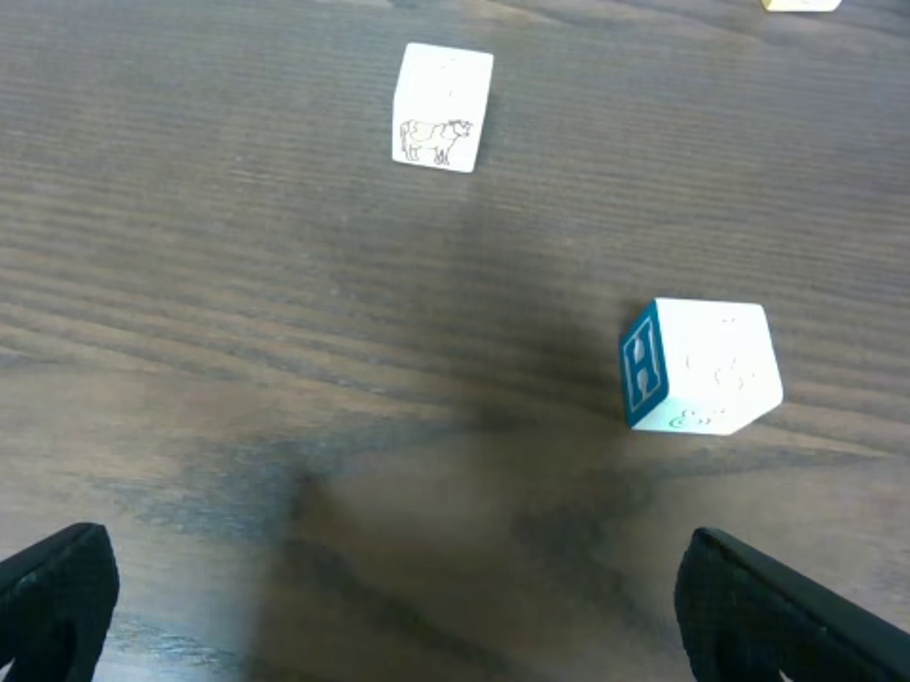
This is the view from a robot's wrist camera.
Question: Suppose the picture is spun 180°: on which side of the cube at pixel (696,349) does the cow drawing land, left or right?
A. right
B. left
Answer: A

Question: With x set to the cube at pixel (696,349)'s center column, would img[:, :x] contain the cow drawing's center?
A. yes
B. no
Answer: A

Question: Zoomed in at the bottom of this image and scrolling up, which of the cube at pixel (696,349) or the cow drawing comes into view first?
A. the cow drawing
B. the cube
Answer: B

